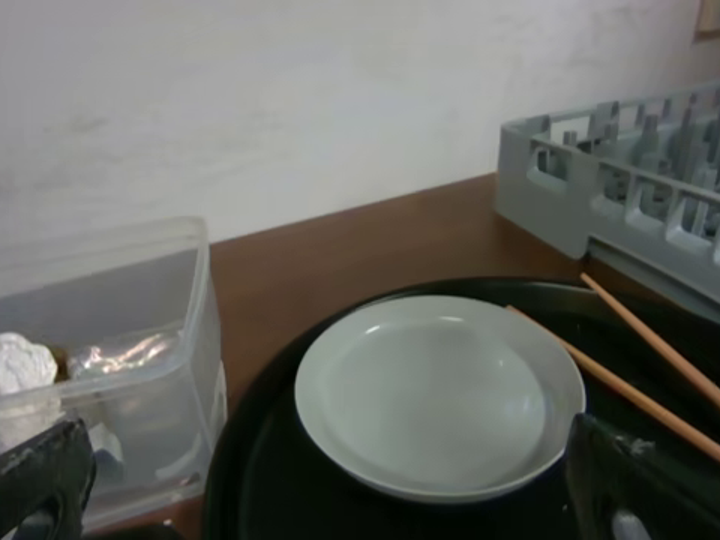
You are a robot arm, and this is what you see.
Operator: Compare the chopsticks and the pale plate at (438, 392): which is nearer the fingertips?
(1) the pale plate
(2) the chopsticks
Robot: 1
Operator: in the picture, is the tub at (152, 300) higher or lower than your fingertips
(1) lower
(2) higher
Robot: 2
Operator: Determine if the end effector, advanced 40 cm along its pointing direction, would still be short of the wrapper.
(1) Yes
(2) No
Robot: 2
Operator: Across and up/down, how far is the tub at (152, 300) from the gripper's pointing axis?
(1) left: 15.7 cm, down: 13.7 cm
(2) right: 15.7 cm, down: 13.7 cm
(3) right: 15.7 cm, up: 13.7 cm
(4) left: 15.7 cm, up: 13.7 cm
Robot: 1
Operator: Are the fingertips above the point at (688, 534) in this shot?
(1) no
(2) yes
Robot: 2
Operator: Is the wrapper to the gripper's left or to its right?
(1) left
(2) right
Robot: 1
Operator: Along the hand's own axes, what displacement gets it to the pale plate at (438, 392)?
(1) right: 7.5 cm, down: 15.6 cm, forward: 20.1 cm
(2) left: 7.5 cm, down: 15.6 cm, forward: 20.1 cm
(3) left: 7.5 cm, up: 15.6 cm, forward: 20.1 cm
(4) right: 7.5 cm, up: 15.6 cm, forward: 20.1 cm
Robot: 1
